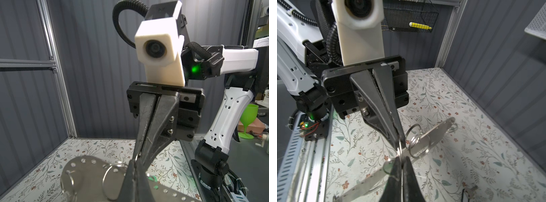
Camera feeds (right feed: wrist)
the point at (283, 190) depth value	0.29m
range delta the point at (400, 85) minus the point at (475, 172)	-0.25m
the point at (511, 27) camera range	0.49m
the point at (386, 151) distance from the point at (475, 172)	0.31m
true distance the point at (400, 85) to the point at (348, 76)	0.07m
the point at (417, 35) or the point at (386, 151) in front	the point at (386, 151)
